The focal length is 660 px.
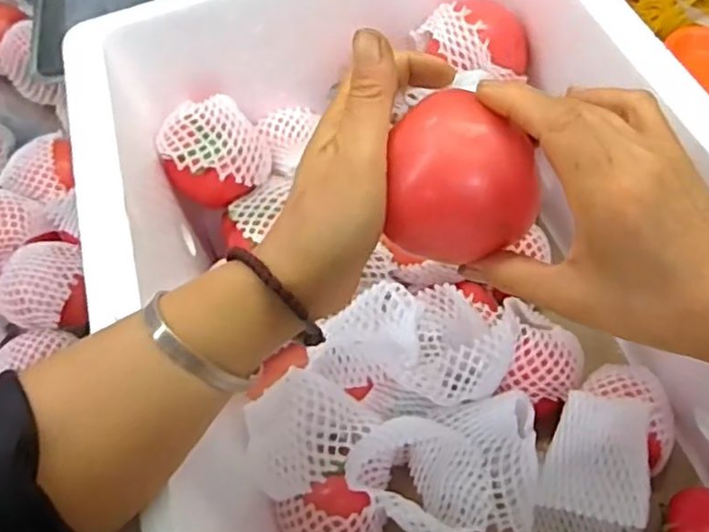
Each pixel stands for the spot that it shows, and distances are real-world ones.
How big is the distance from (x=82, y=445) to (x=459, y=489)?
248 mm

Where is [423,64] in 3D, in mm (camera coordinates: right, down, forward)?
(35, -96, 320)

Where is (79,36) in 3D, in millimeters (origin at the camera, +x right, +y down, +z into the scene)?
(-186, -156, 478)

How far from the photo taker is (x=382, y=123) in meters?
0.280

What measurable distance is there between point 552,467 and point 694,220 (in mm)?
236

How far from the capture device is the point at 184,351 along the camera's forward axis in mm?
272

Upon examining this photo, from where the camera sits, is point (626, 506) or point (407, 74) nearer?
point (407, 74)

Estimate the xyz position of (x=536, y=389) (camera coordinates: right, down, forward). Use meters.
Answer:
(0.133, 0.090, 0.463)

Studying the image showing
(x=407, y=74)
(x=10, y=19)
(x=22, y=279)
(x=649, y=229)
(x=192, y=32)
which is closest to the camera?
(x=649, y=229)

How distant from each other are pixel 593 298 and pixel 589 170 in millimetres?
55

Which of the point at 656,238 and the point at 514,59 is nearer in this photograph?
the point at 656,238

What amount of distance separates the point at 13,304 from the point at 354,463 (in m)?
0.369

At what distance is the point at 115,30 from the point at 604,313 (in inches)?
14.91

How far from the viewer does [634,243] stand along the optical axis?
0.238 metres

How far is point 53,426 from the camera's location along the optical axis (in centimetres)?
24.9

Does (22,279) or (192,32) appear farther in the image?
(22,279)

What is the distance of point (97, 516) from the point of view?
0.261 m

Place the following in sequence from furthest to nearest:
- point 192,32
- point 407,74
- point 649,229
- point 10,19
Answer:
point 10,19, point 192,32, point 407,74, point 649,229

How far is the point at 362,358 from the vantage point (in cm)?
44.8

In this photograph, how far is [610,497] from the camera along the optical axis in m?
0.405

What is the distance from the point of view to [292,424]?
0.401 meters

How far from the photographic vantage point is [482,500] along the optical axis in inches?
16.03

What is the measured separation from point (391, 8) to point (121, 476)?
0.402 metres
